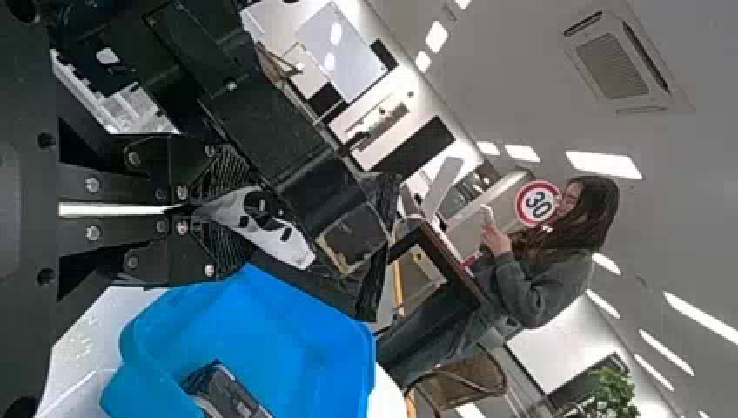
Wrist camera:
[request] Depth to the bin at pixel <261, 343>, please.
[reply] It's 45.3 centimetres away.
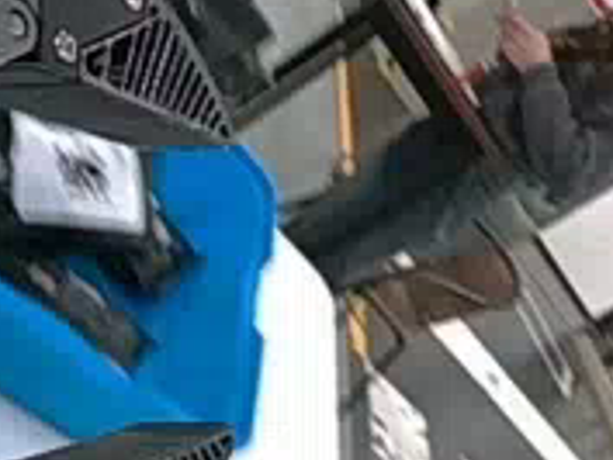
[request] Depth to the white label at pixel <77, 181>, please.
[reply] It's 47.1 centimetres away.
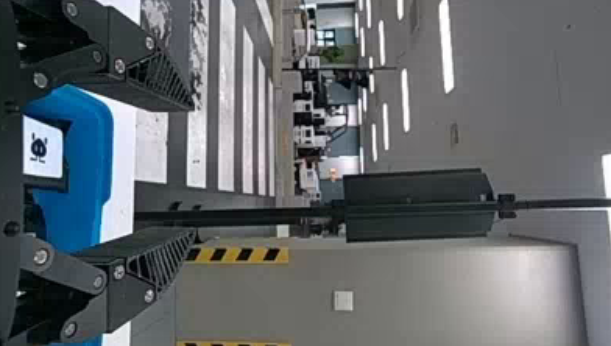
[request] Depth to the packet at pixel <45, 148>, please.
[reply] It's 35.9 centimetres away.
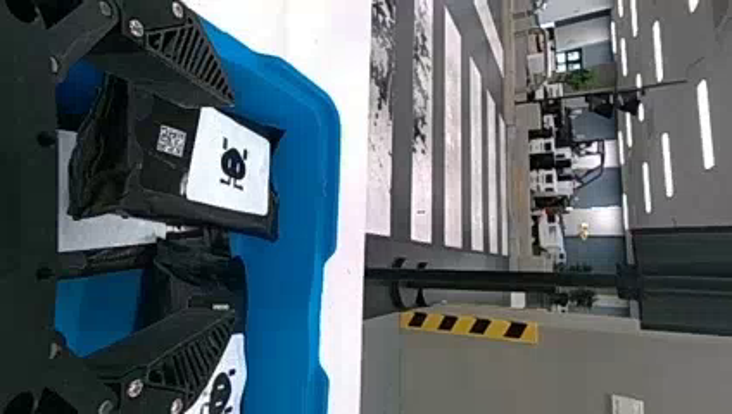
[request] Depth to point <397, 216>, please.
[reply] It's 241.3 centimetres away.
